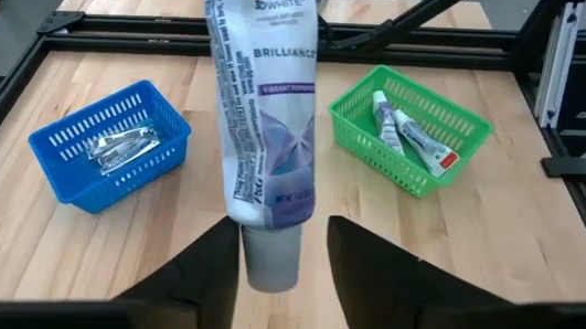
If the small white tube at 384,104 and the toothpaste tube at 262,4 swapped places, would the small white tube at 384,104 end up farther right in the picture?
No
Suppose the small white tube at 384,104 is centered in the frame; which way should the camera turn to center the white cap at 270,245 instead, left or right?
Left
If only the right half of the picture were kept, would the green basket at 447,120 be cropped out?
No
